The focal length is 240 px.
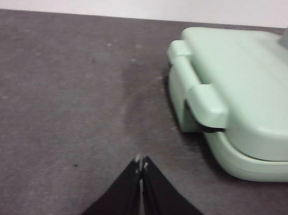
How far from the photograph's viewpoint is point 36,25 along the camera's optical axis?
0.56 meters

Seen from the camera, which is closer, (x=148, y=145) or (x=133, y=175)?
(x=133, y=175)

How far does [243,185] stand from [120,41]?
397 mm

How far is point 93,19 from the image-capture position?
0.64m

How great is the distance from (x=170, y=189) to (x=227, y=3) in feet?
2.34

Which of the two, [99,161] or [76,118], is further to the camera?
[76,118]

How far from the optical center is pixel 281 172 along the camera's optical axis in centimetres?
22.5

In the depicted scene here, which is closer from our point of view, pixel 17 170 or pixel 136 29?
pixel 17 170

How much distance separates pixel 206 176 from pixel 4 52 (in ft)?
1.33

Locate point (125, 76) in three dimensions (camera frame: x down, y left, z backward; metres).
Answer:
(-0.053, 0.032, -0.414)

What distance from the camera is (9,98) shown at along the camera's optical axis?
0.33 meters

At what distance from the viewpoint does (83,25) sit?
591 mm

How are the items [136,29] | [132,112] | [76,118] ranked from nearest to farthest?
[76,118] → [132,112] → [136,29]

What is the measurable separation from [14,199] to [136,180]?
0.17m

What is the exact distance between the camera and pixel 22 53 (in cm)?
44.2

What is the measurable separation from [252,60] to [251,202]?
6.61 inches

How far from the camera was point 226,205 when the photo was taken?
0.24 meters

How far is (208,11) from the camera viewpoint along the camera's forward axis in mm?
693

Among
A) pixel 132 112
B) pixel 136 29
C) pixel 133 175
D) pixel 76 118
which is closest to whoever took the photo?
pixel 133 175

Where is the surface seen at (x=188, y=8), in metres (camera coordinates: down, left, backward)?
(-0.279, -0.124, -0.681)

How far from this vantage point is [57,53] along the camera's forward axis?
456 mm

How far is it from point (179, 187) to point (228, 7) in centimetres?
61.1

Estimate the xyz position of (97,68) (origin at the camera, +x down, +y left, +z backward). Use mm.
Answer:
(-69, 82, -426)
